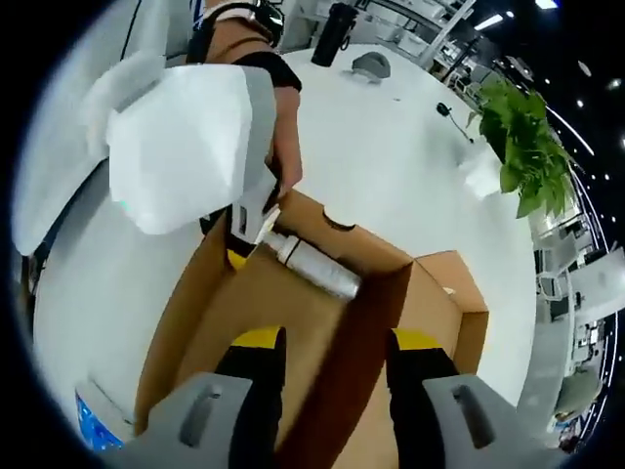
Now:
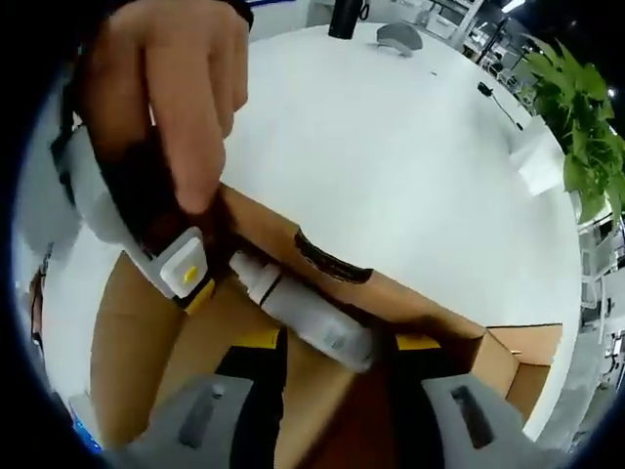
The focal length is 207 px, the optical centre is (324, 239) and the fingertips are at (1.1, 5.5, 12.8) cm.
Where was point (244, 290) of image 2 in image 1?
[274, 253]
